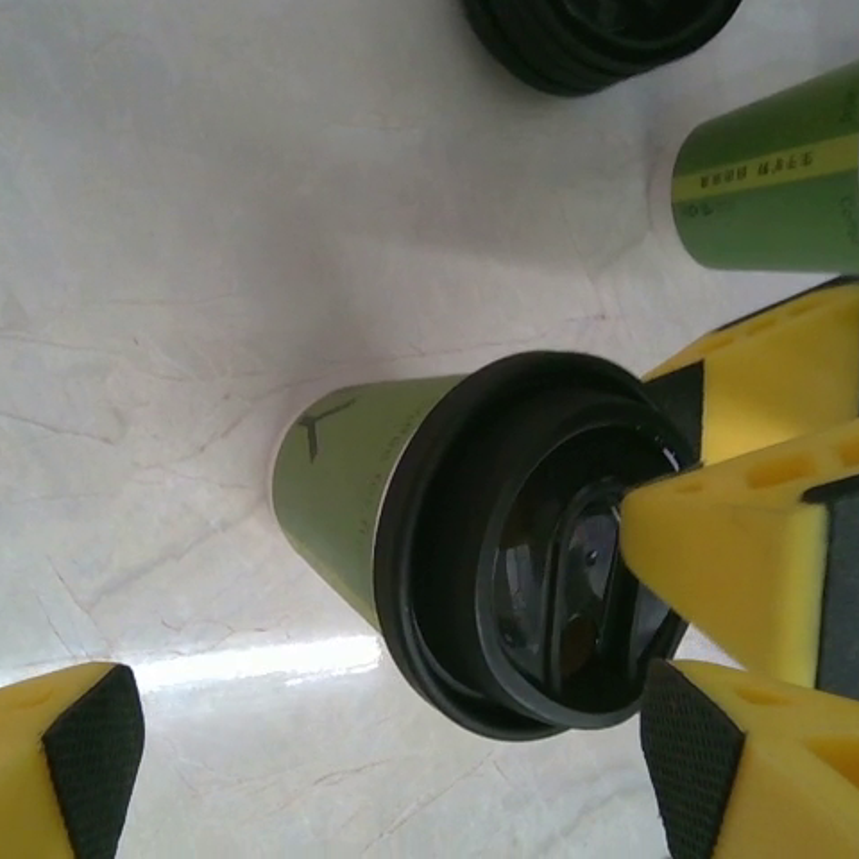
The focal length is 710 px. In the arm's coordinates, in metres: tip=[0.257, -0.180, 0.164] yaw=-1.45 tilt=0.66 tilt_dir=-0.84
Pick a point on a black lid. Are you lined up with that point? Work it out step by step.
Black lid: at (530, 546)
Going straight down, the gripper lands at: (134, 511)
Offset right in the picture ≈ 0.050 m
Offset up in the picture ≈ 0.007 m (measured in the arm's xy plane; from this camera angle, the point appears below the landing spot)
Picture right, in the arm's axes = (cos(yaw), sin(yaw)) = (cos(-1.45), sin(-1.45)) = (0.121, -0.993)
Picture up, in the arm's axes = (-sin(yaw), cos(yaw)) = (0.993, 0.121)
Move = offset right · picture right + offset up · picture up = 0.050 · (0.121, -0.993) + 0.007 · (0.993, 0.121) = (0.013, -0.049) m
Target = tip + move = (0.257, -0.180) + (0.013, -0.049) = (0.270, -0.229) m
Length of the move = √(0.013² + (-0.049)²) = 0.051 m
Lined up (within 0.02 m)? 0.051 ≥ 0.02, so no
